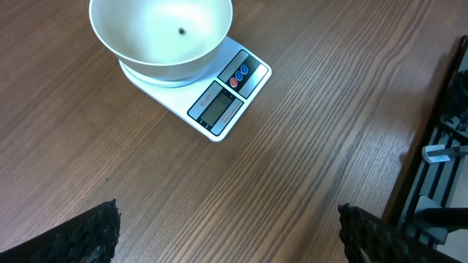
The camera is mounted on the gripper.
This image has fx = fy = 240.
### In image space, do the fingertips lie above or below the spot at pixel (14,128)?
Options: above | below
below

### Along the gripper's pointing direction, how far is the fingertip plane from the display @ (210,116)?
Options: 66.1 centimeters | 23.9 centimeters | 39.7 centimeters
23.9 centimeters

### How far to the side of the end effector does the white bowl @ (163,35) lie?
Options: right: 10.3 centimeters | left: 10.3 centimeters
left: 10.3 centimeters

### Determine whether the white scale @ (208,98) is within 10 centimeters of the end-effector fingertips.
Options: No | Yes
No

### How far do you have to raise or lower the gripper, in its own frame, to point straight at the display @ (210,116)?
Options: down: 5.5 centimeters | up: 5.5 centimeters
down: 5.5 centimeters

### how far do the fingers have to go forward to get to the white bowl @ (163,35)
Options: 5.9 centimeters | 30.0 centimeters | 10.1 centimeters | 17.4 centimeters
30.0 centimeters

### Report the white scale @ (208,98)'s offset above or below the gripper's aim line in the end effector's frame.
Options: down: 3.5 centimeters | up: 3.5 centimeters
down: 3.5 centimeters

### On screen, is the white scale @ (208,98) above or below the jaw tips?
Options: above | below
above

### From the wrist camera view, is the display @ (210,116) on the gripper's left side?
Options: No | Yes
Yes

